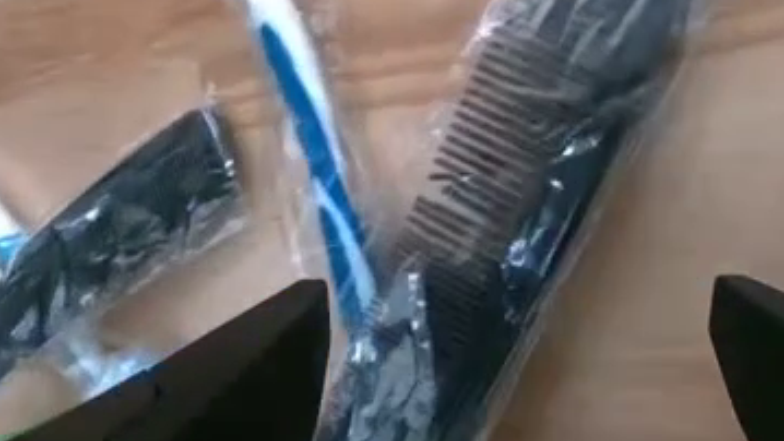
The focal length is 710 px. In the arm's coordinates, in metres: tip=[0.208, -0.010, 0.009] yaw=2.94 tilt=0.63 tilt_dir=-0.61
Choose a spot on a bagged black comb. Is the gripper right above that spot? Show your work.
Bagged black comb: at (507, 280)
Spot straight below the gripper: (601, 267)
Offset right in the image: about -0.013 m
Offset up in the image: about -0.002 m
Image right, in the arm's axes = (cos(yaw), sin(yaw)) = (cos(2.94), sin(2.94)) = (-0.980, 0.200)
Image up, in the arm's axes = (-sin(yaw), cos(yaw)) = (-0.200, -0.980)
Move = offset right * image right + offset up * image up = -0.013 * (-0.980, 0.200) + (-0.002) * (-0.200, -0.980) = (0.013, -0.001) m
New position = tip + move = (0.208, -0.010) + (0.013, -0.001) = (0.221, -0.011) m
Length of the move = sqrt(0.013^2 + (-0.001)^2) = 0.013 m
Lined up (within 0.02 m)? 0.013 < 0.02, so yes
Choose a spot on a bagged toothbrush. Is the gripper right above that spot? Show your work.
Bagged toothbrush: at (304, 116)
Spot straight below the gripper: (601, 267)
Offset right in the image: about -0.067 m
Offset up in the image: about 0.027 m
Image right, in the arm's axes = (cos(yaw), sin(yaw)) = (cos(2.94), sin(2.94)) = (-0.980, 0.200)
Image up, in the arm's axes = (-sin(yaw), cos(yaw)) = (-0.200, -0.980)
Move = offset right * image right + offset up * image up = -0.067 * (-0.980, 0.200) + 0.027 * (-0.200, -0.980) = (0.060, -0.040) m
New position = tip + move = (0.208, -0.010) + (0.060, -0.040) = (0.268, -0.050) m
Length of the move = sqrt(0.060^2 + (-0.040)^2) = 0.072 m
Lined up (within 0.02 m)? 0.072 >= 0.02, so no
